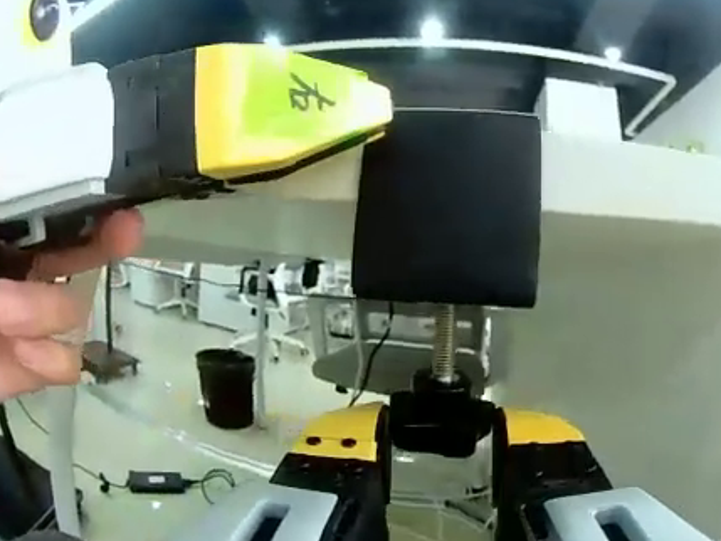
Roughly how much farther back than the point at (296,152) is the point at (429,496)?
Options: 32 inches | 18 inches | 58 inches
32 inches
Roughly how much farther back than the fixture at (446,209) is the point at (301,357)?
Options: 24 inches | 13 inches | 88 inches | 46 inches
88 inches
Roughly how much farther back than the knob at (437,419) is the point at (281,383)?
Options: 32 inches | 70 inches | 21 inches | 47 inches
70 inches
Which is the closer of the two, the desk at (683,192) or the point at (194,316)?
Options: the point at (194,316) | the desk at (683,192)
the desk at (683,192)
camera to the point at (400,12) longer than camera to the point at (305,202)?
Options: Yes | No
Yes
distance from the knob at (437,419) to the desk at (683,192)?
Options: 2 inches | 15 inches | 4 inches | 8 inches
4 inches
